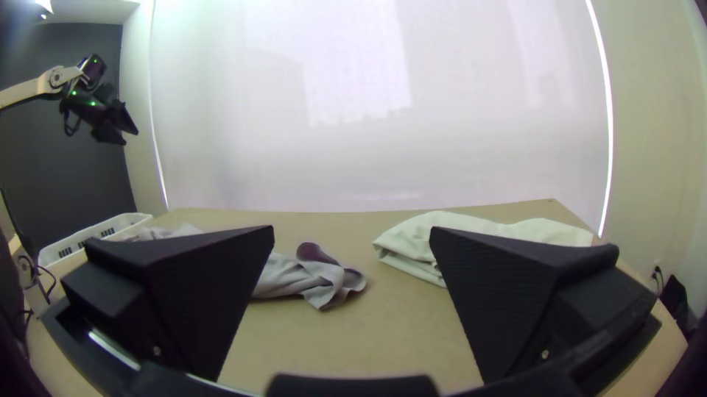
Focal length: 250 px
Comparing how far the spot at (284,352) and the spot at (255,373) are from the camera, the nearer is the spot at (255,373).
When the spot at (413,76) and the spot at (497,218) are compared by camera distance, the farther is the spot at (413,76).
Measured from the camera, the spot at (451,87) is 59.0cm away.
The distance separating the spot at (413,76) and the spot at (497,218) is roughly 40.4cm.
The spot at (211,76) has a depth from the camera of 80.1cm.
